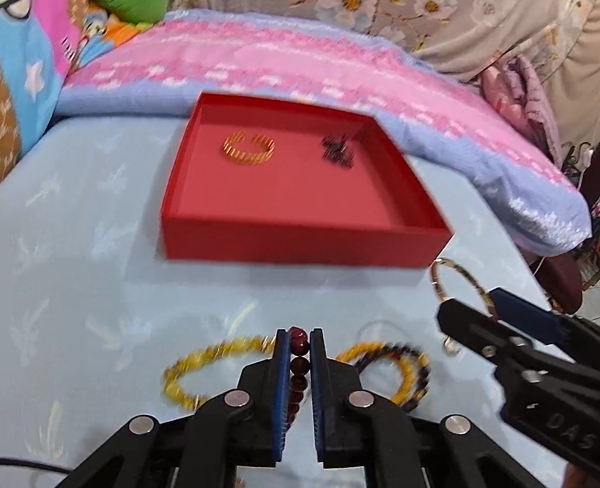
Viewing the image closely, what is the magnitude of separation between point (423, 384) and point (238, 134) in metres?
0.341

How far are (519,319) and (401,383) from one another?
3.87 inches

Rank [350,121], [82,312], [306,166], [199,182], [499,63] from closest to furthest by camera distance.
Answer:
[82,312] < [199,182] < [306,166] < [350,121] < [499,63]

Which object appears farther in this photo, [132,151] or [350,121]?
[350,121]

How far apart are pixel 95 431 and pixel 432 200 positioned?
13.22 inches

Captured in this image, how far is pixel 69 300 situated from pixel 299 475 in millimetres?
201

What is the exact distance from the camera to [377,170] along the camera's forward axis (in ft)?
1.287

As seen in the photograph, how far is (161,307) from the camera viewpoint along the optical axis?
20.5 centimetres

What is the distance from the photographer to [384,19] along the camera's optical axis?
3.067 feet

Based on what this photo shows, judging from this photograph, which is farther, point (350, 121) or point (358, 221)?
point (350, 121)

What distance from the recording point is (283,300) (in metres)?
0.233

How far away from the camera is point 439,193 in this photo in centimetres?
40.3

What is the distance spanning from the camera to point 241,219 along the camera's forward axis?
20.9cm

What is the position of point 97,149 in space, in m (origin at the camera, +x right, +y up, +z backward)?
(-0.246, 0.118, -0.311)

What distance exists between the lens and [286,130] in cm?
41.0

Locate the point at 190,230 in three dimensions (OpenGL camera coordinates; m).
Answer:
(-0.076, 0.010, -0.209)

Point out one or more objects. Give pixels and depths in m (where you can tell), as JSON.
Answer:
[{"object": "dark red bead bracelet", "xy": [298, 335]}, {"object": "small gold hoop", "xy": [451, 346]}, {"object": "dark ornament", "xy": [336, 150], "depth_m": 0.394}, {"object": "red tray", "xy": [298, 241], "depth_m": 0.233}, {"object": "yellow bead bracelet", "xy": [196, 364]}, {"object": "gold cuff", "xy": [247, 150], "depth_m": 0.361}]

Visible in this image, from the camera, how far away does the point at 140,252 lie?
0.231 m
